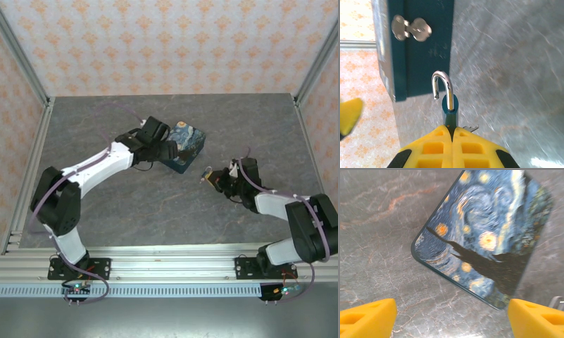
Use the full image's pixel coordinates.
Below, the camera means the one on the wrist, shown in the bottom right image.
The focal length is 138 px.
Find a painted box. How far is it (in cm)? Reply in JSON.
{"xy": [487, 236], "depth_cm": 15.7}
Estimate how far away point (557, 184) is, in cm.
29.9
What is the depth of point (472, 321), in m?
0.22
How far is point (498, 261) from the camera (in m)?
0.16
